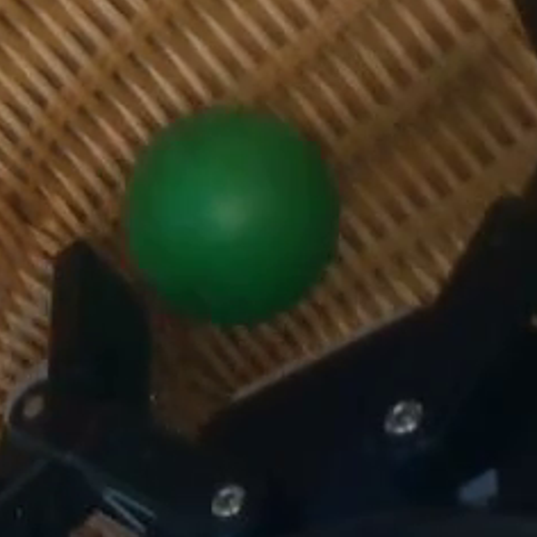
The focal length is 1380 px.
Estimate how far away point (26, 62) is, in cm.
29.5
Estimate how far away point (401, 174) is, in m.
0.30
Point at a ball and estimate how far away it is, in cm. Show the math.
Location: (230, 210)
Opposite edges: (215, 323), (248, 107)
Span in pixels = √((248 − 215)² + (323 − 107)²) = 219 px
Real span ≈ 4.5 cm
Depth = focal length × real span ÷ span in pixels = 1380 × 4.5 ÷ 219 = 28.4 cm
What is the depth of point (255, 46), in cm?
29.2
